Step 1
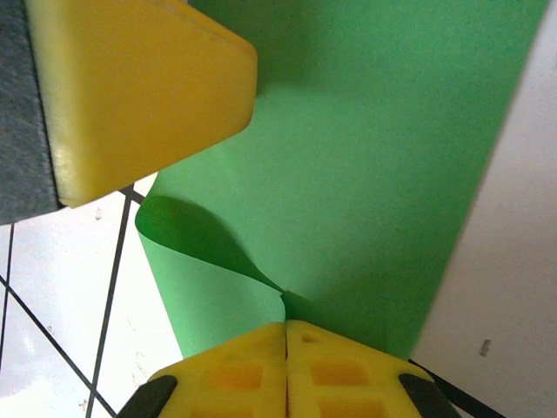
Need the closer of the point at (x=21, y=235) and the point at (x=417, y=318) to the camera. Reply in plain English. The point at (x=417, y=318) is closest.
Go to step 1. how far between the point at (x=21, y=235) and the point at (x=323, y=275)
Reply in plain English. About 0.189 m, straight-line.
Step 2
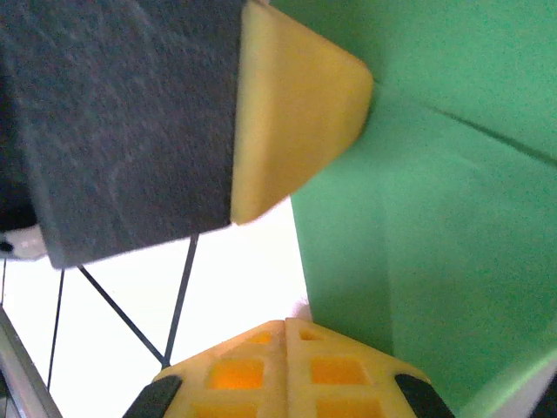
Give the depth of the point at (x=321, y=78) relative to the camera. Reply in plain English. Roughly 0.056 m.
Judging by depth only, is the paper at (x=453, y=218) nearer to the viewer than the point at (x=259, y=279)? yes
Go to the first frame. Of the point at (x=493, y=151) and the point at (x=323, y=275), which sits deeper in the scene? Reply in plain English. The point at (x=323, y=275) lies farther out.
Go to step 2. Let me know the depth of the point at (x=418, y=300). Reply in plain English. Around 0.074 m.
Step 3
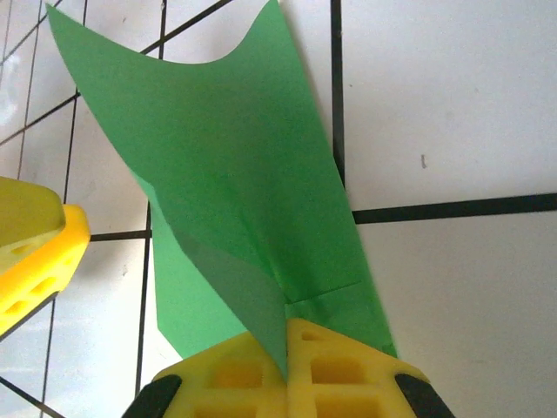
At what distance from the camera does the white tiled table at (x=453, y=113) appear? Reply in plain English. Roughly 0.087 m.
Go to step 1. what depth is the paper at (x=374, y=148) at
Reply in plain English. Looks like 0.081 m.
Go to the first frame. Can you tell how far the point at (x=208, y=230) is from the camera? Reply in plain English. Roughly 0.111 m.
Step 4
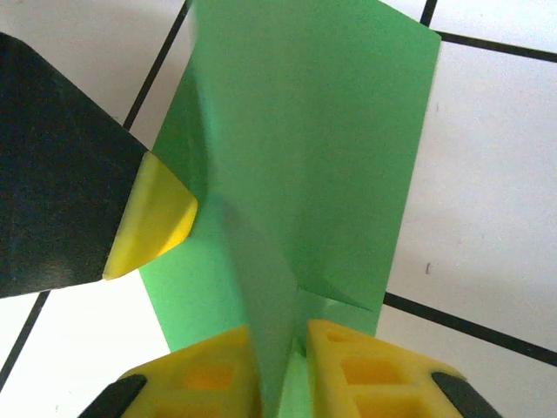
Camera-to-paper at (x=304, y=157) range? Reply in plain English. I'd estimate 0.123 m.
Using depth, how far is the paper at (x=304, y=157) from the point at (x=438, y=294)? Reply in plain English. About 0.063 m.
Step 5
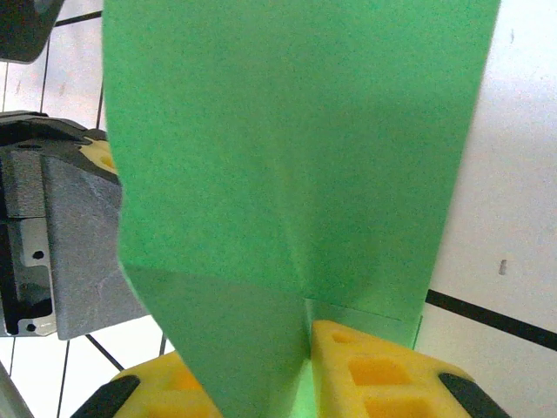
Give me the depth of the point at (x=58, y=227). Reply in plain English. Estimated at 0.094 m.
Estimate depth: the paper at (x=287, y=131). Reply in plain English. Maybe 0.100 m.
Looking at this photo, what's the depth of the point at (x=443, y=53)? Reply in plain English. Estimated at 0.091 m.
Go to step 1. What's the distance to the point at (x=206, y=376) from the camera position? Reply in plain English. The point at (x=206, y=376) sits about 0.066 m away.
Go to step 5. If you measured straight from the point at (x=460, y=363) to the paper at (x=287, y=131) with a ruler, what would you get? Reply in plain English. Somewhere around 0.079 m.
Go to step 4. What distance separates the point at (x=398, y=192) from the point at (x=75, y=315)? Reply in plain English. roughly 0.122 m
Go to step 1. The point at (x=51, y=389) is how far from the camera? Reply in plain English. The camera is 0.187 m from the point at (x=51, y=389).
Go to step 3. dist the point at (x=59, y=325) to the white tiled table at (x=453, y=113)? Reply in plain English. Looks like 0.234 m.
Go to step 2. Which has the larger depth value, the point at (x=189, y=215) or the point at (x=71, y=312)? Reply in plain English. The point at (x=71, y=312) is the farther one.
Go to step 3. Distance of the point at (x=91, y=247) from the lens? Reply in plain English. Roughly 0.195 m.
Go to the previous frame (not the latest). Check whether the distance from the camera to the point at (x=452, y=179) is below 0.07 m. no
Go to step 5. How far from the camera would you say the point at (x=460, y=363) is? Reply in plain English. I'd say 0.090 m.
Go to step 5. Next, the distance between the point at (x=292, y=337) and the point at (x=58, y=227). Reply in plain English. It's about 0.070 m.
